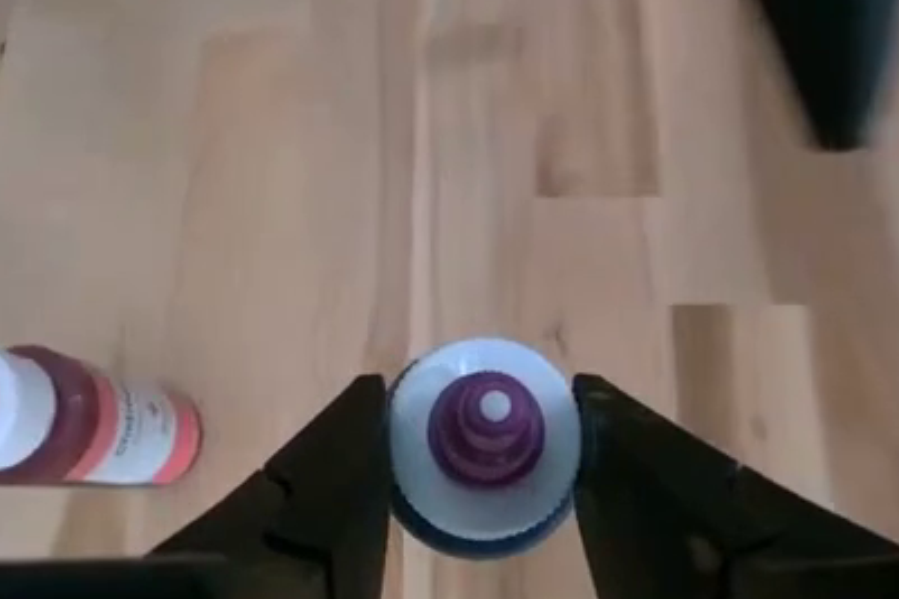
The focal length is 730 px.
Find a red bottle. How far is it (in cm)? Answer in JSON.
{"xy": [16, 413], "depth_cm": 16.1}
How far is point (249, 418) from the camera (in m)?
0.250
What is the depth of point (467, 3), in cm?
28.9
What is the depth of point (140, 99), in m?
0.294
